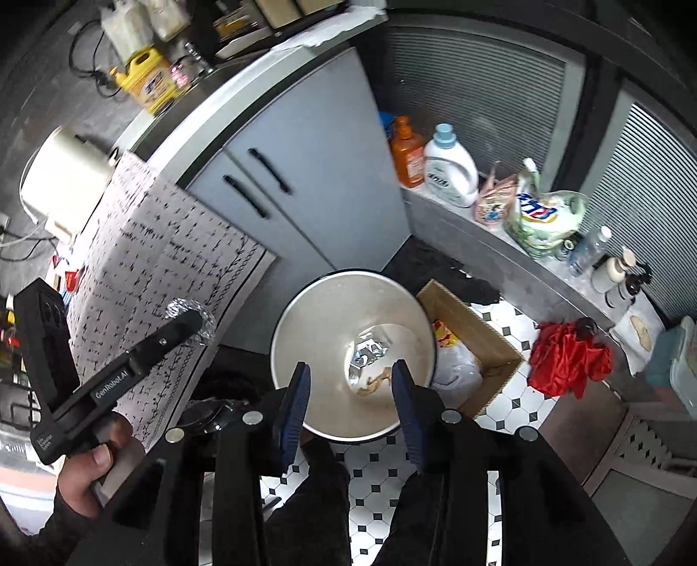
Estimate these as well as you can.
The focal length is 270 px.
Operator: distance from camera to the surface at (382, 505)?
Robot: 83.1 centimeters.
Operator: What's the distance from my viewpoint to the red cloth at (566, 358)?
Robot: I'd estimate 61.7 centimeters.
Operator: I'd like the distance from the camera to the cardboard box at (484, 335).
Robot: Roughly 59.1 centimeters from the viewpoint.
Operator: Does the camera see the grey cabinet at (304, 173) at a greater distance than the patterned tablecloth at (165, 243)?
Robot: Yes
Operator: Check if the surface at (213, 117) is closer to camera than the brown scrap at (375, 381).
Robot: Yes
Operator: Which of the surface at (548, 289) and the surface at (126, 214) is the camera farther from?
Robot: The surface at (548, 289), by depth.
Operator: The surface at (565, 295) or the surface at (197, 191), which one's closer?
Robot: That would be the surface at (197, 191).
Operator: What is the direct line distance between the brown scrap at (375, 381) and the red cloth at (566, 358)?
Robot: Somewhere around 63.5 centimeters.
